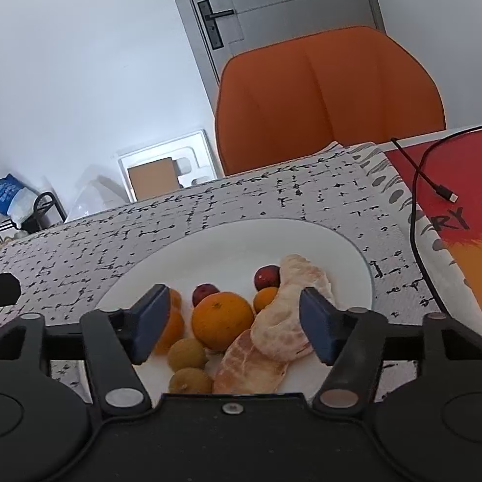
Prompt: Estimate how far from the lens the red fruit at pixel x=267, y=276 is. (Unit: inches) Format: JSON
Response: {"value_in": 10.1}

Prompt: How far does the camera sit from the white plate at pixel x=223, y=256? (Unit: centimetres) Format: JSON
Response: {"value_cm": 30.7}

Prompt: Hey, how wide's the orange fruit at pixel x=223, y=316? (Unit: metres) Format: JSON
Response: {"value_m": 0.039}

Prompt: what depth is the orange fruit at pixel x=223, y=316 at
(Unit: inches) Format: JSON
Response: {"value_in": 8.7}

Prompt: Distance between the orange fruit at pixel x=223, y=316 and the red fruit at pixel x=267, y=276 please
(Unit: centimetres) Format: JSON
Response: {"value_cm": 5.0}

